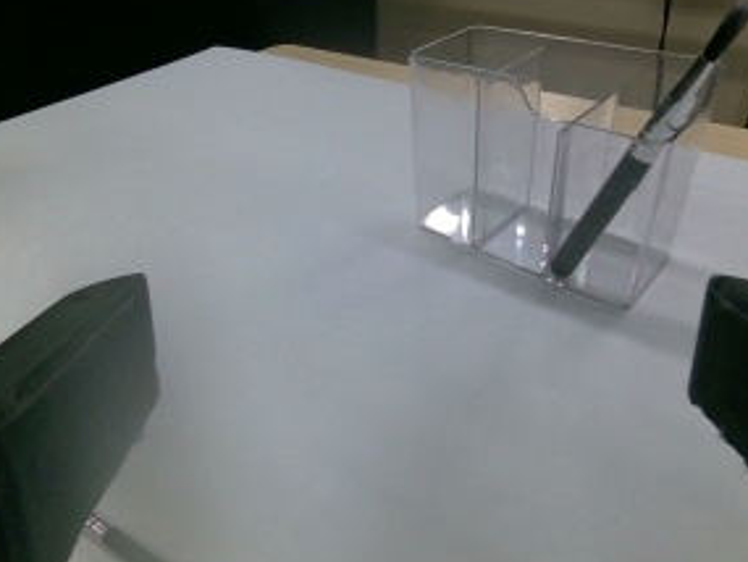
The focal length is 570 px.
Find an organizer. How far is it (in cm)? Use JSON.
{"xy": [526, 158], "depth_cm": 25.7}
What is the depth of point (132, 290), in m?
0.085
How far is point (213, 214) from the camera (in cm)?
36.5
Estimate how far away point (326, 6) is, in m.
1.275
